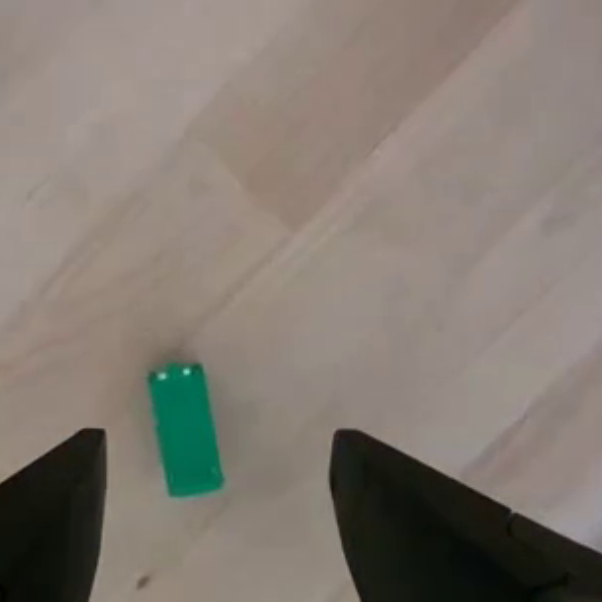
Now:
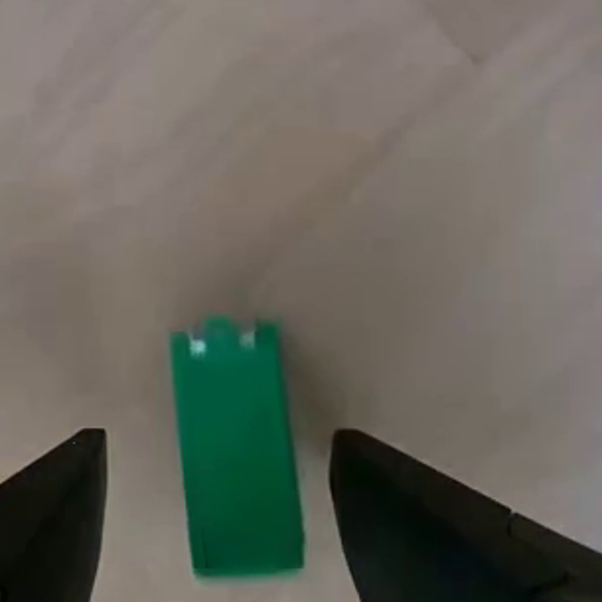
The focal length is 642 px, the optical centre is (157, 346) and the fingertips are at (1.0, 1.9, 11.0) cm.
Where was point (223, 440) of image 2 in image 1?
[178, 423]
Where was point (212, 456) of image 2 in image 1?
[173, 430]
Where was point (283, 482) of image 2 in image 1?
[212, 443]
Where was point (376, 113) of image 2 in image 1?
[244, 259]
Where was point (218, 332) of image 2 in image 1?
[173, 368]
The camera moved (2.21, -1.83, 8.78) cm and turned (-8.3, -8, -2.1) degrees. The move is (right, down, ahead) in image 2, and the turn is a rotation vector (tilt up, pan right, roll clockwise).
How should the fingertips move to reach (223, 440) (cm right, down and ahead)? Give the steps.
In image 1: (178, 423)
Lens distortion: small
With the camera's turn undone = (178, 423) rotated by (8.3, 8, 2.1) degrees = (267, 332)
Parallax in y = 332 − 440 = -108 px
Pixels from centre = 332 − 346 = -14 px
Depth = (focal length × move down − pixels from centre × move ahead) ÷ parallax = (642 × (-1.83) − (-14) × 8.78) ÷ (-108) = (-1174.86 − (-122.92)) ÷ (-108) = -1051.94 ÷ (-108) = 9.7 cm
Right of the camera = (x − centre x) × depth ÷ focal length = (223 − 157) × 9.7 ÷ 642 = 1.0 cm
Down from the camera = (y − centre y) × depth ÷ focal length = (440 − 346) × 9.7 ÷ 642 = 1.4 cm
From the fingertips = (right, down, depth) − fingertips = (1.0, 1.4, 9.7) − (1.0, 1.9, 11.0) = (0.0, -0.5, -1.3) cm
Between the fingers? yes
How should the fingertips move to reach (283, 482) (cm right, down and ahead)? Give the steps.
In image 1: (212, 443)
Lens distortion: small
With the camera's turn undone = (212, 443) rotated by (8.3, 8, 2.1) degrees = (301, 354)
Parallax in y = 354 − 482 = -128 px
Pixels from centre = 354 − 346 = 8 px
Depth = (focal length × move down − pixels from centre × move ahead) ÷ parallax = (642 × (-1.83) − 8 × 8.78) ÷ (-128) = (-1174.86 − 70.24) ÷ (-128) = -1245.1 ÷ (-128) = 9.7 cm
Right of the camera = (x − centre x) × depth ÷ focal length = (283 − 157) × 9.7 ÷ 642 = 1.9 cm
Down from the camera = (y − centre y) × depth ÷ focal length = (482 − 346) × 9.7 ÷ 642 = 2.1 cm
From the fingertips = (right, down, depth) − fingertips = (1.9, 2.1, 9.7) − (1.0, 1.9, 11.0) = (0.9, 0.2, -1.3) cm
Between the fingers? yes
